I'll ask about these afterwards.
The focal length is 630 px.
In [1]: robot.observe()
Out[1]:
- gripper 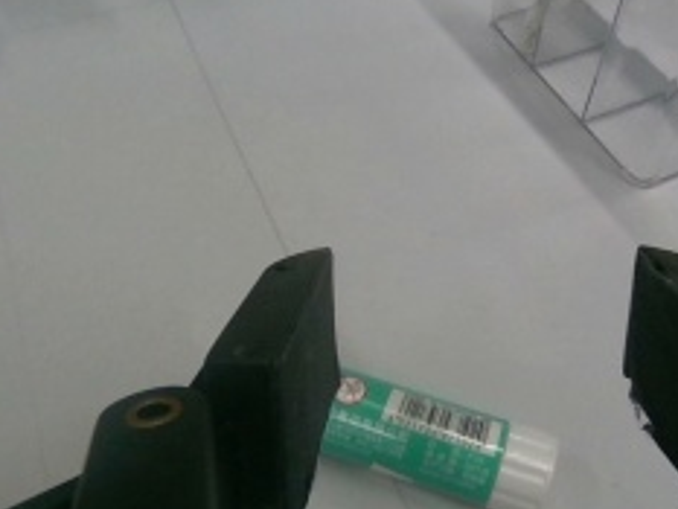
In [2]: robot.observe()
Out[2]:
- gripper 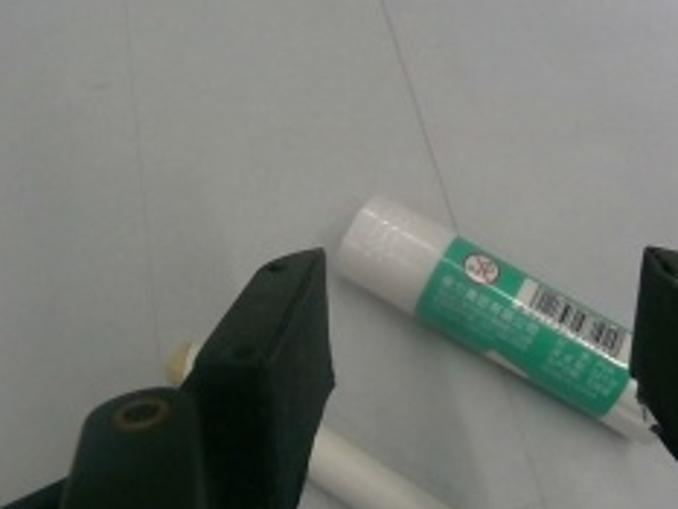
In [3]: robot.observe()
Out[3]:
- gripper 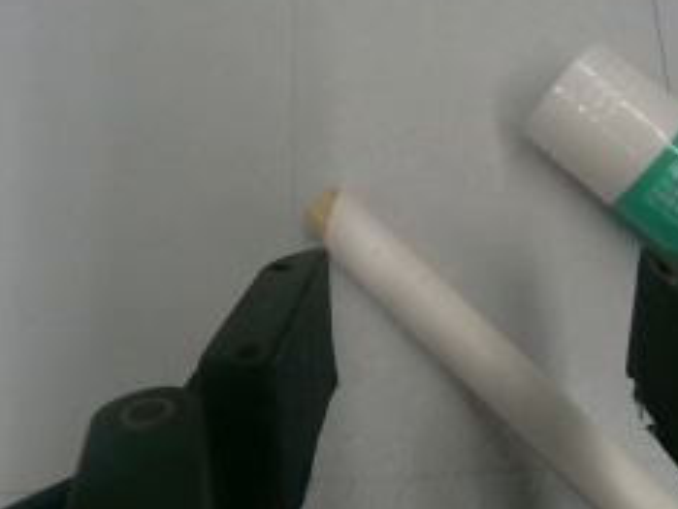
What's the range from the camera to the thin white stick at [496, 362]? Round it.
13 cm

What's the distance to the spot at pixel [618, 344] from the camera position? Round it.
14 cm

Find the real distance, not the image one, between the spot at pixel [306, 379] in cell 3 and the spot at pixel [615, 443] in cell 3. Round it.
7 cm

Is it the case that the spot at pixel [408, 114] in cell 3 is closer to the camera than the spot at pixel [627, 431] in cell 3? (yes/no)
No

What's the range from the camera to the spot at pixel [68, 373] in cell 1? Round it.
22 cm

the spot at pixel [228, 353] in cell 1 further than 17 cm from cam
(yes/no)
No

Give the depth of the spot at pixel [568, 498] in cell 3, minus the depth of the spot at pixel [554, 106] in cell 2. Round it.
-9 cm

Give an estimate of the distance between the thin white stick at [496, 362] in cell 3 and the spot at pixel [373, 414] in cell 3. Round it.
3 cm

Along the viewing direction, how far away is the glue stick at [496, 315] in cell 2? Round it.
16 cm

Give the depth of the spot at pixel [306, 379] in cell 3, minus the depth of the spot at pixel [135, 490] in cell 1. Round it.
3 cm

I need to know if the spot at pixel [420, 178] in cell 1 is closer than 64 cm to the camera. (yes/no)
Yes

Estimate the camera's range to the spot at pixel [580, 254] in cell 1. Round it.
23 cm

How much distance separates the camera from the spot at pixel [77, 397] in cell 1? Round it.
21 cm

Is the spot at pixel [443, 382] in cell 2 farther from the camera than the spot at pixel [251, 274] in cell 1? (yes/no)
No

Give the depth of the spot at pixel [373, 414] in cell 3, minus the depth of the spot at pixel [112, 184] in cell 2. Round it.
-7 cm

